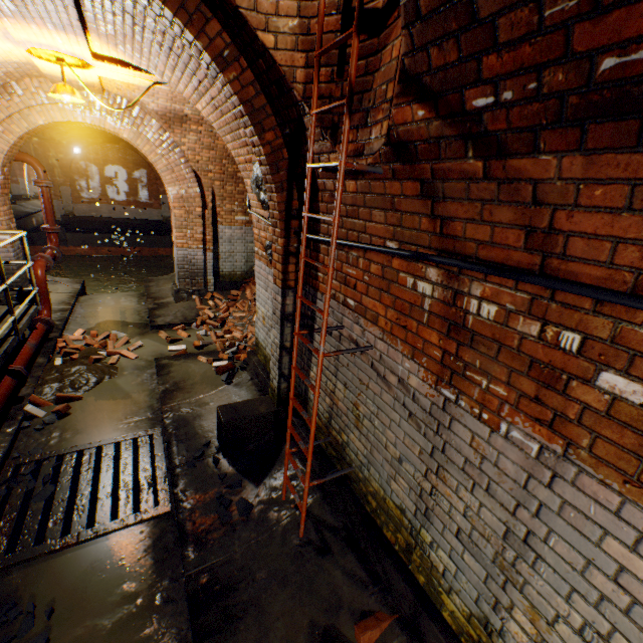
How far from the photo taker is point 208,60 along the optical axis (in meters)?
2.56

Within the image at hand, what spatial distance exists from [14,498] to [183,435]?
1668 mm

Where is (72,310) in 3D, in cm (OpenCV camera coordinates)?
(-619, -26, 801)

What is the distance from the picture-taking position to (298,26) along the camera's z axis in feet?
7.22

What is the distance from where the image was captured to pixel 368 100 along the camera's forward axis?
206 cm

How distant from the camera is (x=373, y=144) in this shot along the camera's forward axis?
2.02 m

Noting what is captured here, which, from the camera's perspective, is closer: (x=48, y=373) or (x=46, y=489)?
(x=46, y=489)

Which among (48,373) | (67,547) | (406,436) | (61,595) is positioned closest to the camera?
(406,436)

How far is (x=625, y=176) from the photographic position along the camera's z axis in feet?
3.39

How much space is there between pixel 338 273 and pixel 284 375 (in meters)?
1.65

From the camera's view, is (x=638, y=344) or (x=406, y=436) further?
(x=406, y=436)

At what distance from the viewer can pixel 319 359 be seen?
231cm

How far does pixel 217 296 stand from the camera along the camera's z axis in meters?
9.04

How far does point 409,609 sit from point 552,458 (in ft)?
5.63

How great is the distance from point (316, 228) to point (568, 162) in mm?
2110

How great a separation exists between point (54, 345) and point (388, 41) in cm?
730

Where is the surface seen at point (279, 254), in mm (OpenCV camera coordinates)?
(-441, -706, 3398)

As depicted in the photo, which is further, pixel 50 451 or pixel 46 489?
pixel 50 451

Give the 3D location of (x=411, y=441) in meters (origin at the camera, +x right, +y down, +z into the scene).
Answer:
(0.63, 0.85, 2.26)

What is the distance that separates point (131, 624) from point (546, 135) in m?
4.04

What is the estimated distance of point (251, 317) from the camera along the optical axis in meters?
7.52

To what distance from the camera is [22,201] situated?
90.5ft

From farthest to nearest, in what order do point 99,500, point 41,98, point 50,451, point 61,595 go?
point 41,98, point 50,451, point 99,500, point 61,595
